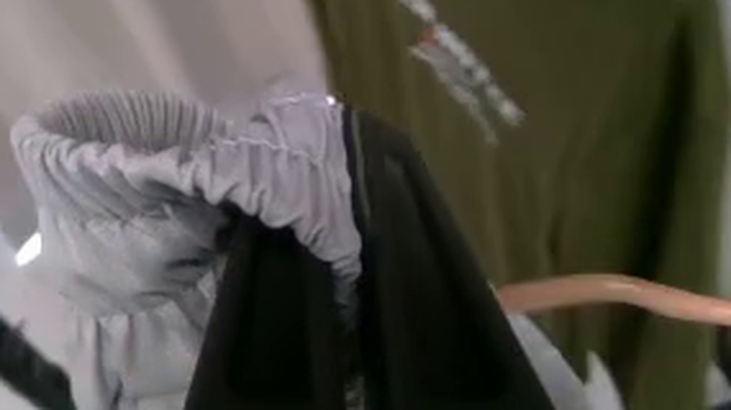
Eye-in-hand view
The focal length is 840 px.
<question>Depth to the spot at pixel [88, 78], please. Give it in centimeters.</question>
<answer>128.2 cm</answer>
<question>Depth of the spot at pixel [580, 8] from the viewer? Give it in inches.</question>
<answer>17.7 in</answer>
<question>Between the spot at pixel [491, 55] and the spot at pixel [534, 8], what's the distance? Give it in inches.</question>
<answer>1.9 in</answer>
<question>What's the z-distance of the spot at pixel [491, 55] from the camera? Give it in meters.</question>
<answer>0.507 m</answer>
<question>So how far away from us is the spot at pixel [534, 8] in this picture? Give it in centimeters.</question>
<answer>46.5 cm</answer>
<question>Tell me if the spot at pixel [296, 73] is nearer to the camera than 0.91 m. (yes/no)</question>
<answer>no</answer>
